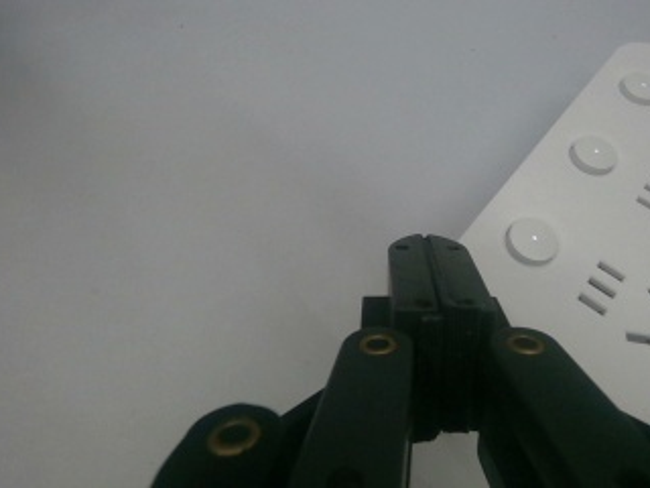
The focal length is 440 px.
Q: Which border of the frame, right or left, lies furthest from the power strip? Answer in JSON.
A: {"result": "left"}
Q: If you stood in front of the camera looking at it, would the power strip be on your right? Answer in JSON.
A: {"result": "no"}
